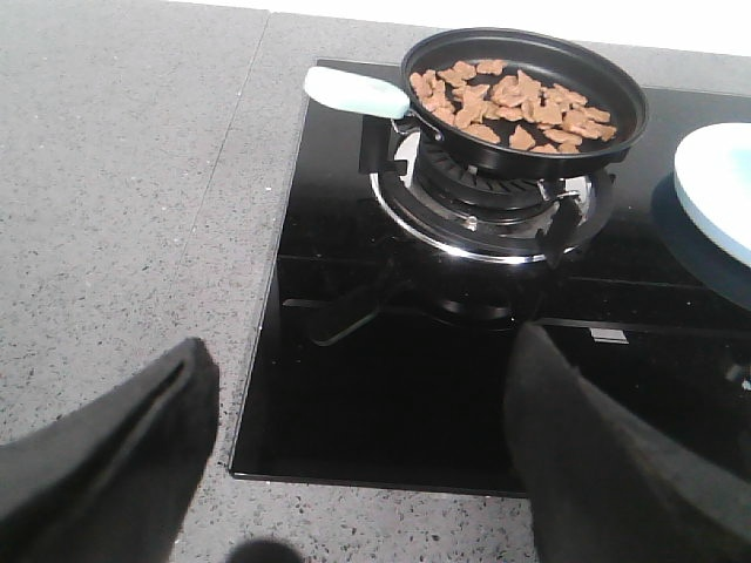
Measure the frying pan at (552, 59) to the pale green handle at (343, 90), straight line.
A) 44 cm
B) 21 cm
B
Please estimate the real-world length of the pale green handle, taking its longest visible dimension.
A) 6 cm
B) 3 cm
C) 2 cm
A
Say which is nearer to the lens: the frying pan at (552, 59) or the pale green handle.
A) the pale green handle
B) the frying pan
A
